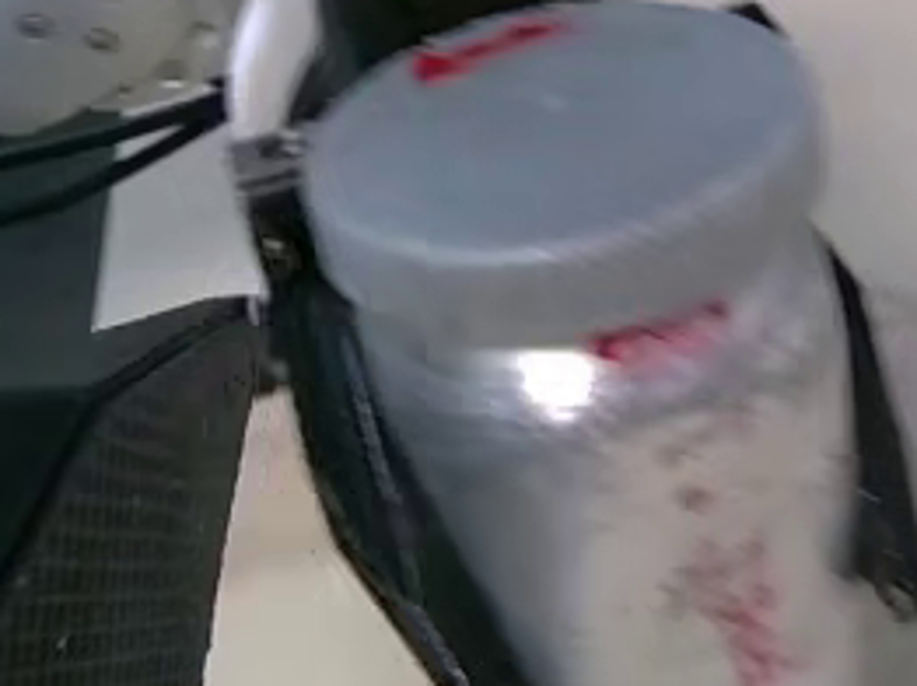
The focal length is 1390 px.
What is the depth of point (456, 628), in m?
0.139
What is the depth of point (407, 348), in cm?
12.8
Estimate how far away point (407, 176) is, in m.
0.127
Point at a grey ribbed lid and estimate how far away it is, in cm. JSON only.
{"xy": [575, 169], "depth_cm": 12.3}
